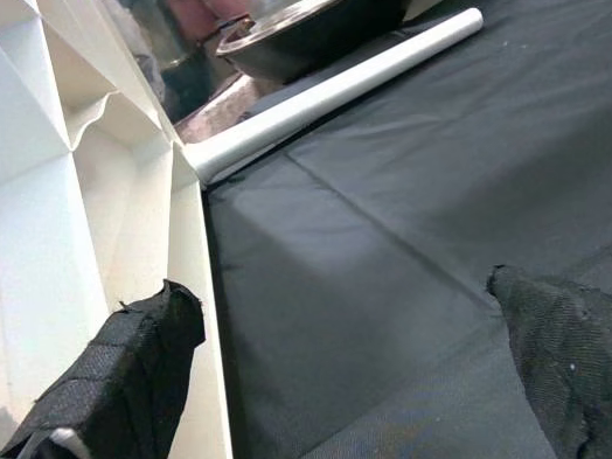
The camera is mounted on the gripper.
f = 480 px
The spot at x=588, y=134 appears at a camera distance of 0.31 metres.
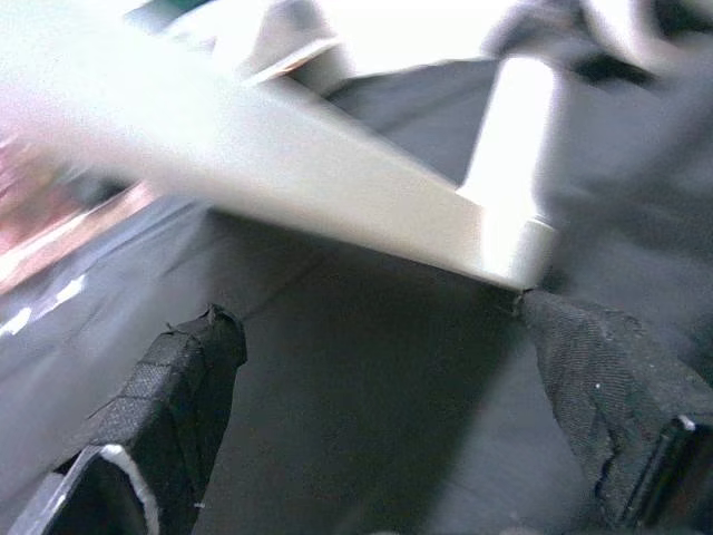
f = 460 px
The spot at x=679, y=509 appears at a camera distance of 0.06 metres.
